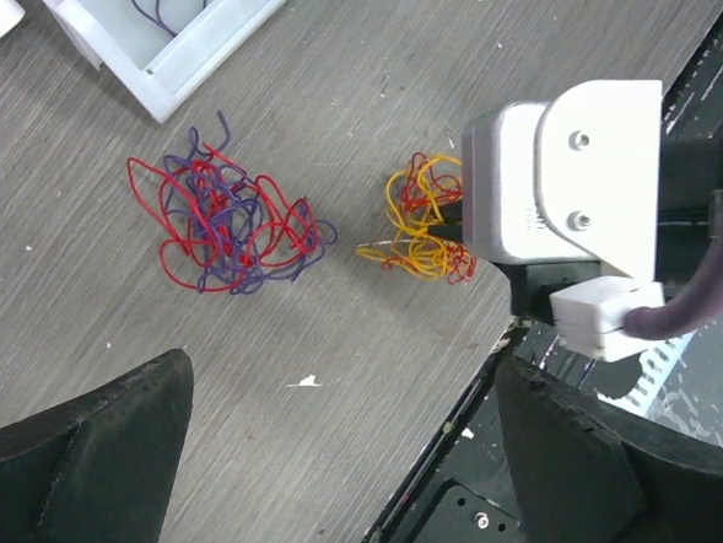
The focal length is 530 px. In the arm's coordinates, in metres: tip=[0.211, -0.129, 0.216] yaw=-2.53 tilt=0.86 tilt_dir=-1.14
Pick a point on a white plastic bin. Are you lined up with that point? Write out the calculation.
White plastic bin: pixel (161, 66)
Spot straight below the gripper: (280, 314)
Offset right in the image ≈ -0.068 m
Offset up in the image ≈ 0.135 m
Image right, in the arm's axes = (cos(yaw), sin(yaw)) = (cos(-2.53), sin(-2.53)) = (-0.819, -0.574)
Image up, in the arm's axes = (-sin(yaw), cos(yaw)) = (0.574, -0.819)
Move = offset right × image right + offset up × image up = -0.068 × (-0.819, -0.574) + 0.135 × (0.574, -0.819) = (0.133, -0.072) m
Goal = tip + move = (0.211, -0.129) + (0.133, -0.072) = (0.344, -0.201) m
Length of the move = √(0.133² + (-0.072)²) = 0.151 m
Lined up (within 0.02 m)? 0.151 ≥ 0.02, so no
